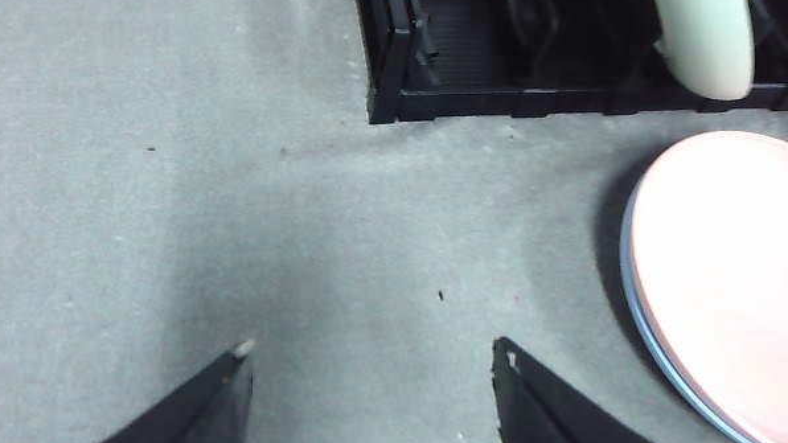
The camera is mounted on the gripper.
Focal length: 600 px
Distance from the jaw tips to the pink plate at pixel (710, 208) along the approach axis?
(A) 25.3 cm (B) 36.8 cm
(A) 25.3 cm
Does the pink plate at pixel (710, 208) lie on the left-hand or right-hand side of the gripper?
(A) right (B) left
(A) right
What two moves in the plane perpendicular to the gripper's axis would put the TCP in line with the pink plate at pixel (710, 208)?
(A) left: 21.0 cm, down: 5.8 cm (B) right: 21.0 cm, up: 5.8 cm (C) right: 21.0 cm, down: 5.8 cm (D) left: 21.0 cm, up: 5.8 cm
(C) right: 21.0 cm, down: 5.8 cm
